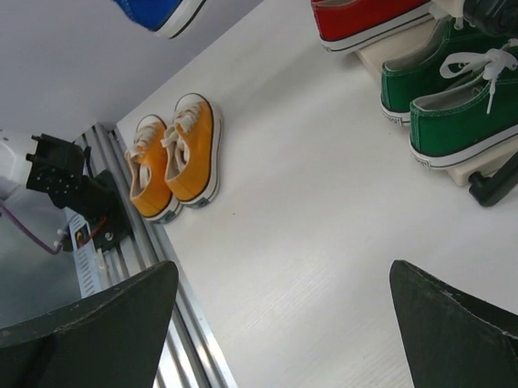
[request] Would someone who claims the blue shoe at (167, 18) lies left of the image centre be mistaken?
[reply] No.
[request] If you swept your gaze across the photo from one side edge to the other, which edge, right or left, should you start from to reach the blue shoe as late as possible?
[reply] Right.
